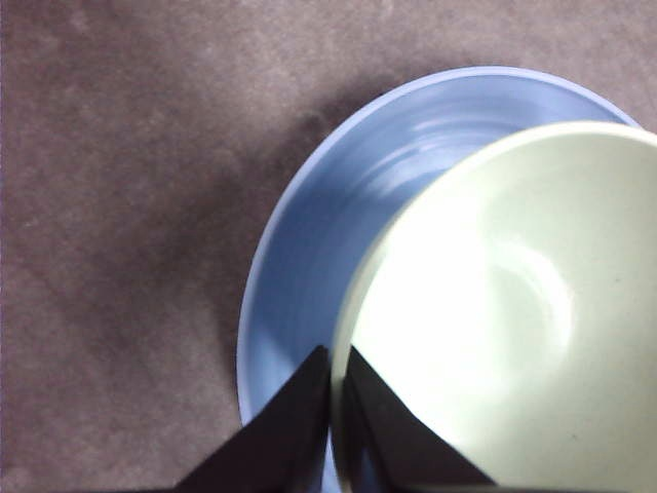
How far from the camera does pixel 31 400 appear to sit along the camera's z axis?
146 mm

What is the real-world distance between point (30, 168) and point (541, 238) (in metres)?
0.169

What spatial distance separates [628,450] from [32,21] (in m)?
0.240

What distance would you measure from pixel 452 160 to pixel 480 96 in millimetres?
25

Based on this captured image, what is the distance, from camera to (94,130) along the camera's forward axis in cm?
15.6

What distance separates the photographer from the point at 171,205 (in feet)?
0.529

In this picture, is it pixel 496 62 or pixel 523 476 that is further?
pixel 496 62

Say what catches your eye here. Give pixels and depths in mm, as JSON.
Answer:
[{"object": "plate", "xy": [318, 257], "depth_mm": 164}, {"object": "bowl", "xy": [512, 330], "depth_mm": 164}]

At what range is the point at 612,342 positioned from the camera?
161 millimetres

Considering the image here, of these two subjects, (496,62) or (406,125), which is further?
(496,62)

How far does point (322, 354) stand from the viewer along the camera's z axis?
11.3 cm

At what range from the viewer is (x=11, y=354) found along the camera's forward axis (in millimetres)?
145

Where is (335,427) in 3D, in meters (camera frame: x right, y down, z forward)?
(0.000, 0.038, 0.099)

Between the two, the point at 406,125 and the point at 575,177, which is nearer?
the point at 575,177

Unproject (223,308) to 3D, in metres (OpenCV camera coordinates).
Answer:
(-0.040, 0.022, 0.163)

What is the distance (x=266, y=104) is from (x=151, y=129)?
41 millimetres

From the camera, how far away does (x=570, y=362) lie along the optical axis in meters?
0.163

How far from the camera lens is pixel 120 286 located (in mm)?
155
